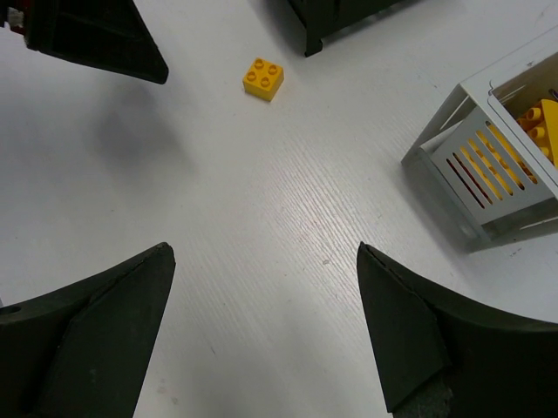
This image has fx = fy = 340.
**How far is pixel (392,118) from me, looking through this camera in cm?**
34.8 centimetres.

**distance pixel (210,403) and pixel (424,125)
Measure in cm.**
33.1 centimetres.

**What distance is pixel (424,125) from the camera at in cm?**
34.4 centimetres.

